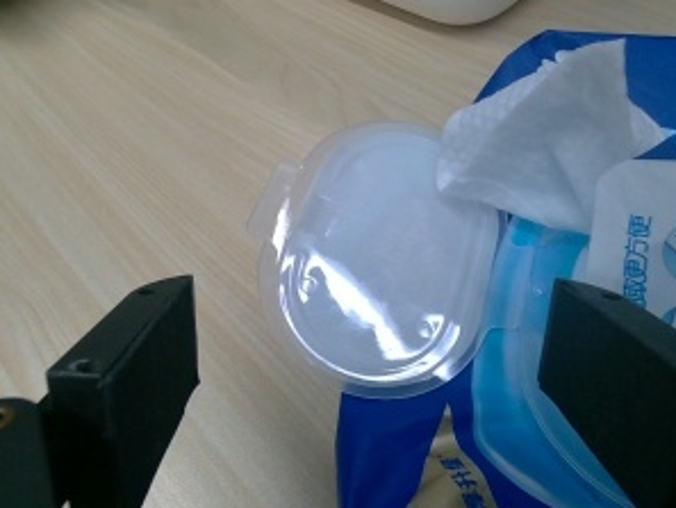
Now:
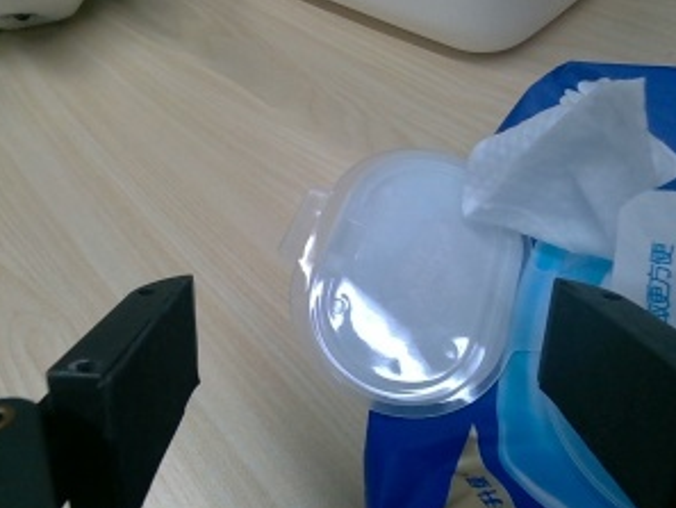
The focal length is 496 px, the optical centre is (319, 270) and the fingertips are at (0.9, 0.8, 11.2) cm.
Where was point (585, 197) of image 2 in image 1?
[562, 170]
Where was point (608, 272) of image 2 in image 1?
[585, 247]
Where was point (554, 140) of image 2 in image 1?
[530, 109]
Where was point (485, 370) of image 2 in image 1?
[460, 349]
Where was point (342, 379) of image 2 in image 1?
[314, 361]
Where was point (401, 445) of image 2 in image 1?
[375, 427]
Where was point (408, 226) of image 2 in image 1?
[381, 202]
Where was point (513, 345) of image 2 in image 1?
[489, 322]
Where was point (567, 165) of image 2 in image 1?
[545, 135]
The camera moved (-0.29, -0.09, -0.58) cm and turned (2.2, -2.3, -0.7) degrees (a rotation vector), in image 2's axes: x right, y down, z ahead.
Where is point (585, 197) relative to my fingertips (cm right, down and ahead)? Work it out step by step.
Same point in image 1: (562, 170)
Lens distortion: small
Corrected for the turn = (562, 170) rotated by (-2.2, 2.3, 0.7) degrees = (587, 191)
Shift in y = 191 − 197 = -6 px, too small to triangulate
Estimated depth ≈ 12.8 cm
Right of the camera = (x − centre x) × depth ÷ focal length = (585 − 319) × 12.8 ÷ 496 = 6.9 cm
Down from the camera = (y − centre y) × depth ÷ focal length = (197 − 270) × 12.8 ÷ 496 = -1.9 cm
Offset = (right, down, depth) − fingertips = (6.9, -1.9, 12.8) − (0.9, 0.8, 11.2) = (6.0, -2.7, 1.6) cm
Between the fingers? no
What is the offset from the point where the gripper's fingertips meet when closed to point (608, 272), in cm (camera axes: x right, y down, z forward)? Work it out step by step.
Same point in image 1: (585, 247)
Lens distortion: small
Corrected for the turn = (585, 247) rotated by (-2.2, 2.3, 0.7) degrees = (611, 269)
Shift in x = 611 − 608 = 3 px, too small to triangulate
Estimated depth ≈ 13.6 cm
Right of the camera = (x − centre x) × depth ÷ focal length = (608 − 319) × 13.6 ÷ 496 = 7.9 cm
Down from the camera = (y − centre y) × depth ÷ focal length = (272 − 270) × 13.6 ÷ 496 = 0.1 cm
Offset = (right, down, depth) − fingertips = (7.9, 0.1, 13.6) − (0.9, 0.8, 11.2) = (7.0, -0.7, 2.4) cm
Between the fingers? no
